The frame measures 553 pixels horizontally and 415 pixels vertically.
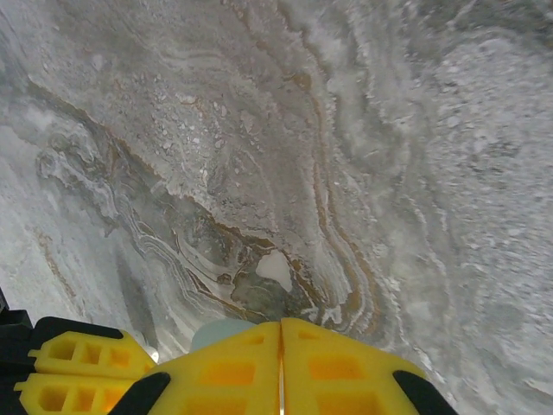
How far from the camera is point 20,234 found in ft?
0.959

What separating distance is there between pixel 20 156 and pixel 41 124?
0.142ft

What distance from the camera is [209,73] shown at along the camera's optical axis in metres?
0.178

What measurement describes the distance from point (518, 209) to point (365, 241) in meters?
0.057

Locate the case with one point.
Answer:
[214, 329]

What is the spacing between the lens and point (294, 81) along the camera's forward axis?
15.6 cm

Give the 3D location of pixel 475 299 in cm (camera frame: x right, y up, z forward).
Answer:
(7.6, -3.5, 12.9)

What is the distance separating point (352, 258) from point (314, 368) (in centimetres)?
8.6

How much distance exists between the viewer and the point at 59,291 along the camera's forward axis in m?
0.272

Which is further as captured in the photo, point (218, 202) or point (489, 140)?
point (218, 202)

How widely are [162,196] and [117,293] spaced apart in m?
0.084

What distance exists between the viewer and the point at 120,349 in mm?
168

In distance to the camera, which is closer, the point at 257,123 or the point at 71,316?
the point at 257,123

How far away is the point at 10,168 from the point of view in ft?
0.947

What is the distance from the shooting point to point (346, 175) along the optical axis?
148 mm

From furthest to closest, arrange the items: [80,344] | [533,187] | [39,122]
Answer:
[39,122] > [80,344] > [533,187]

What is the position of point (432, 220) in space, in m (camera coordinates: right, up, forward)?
(0.061, -0.005, 0.133)

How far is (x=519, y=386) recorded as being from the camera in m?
0.125
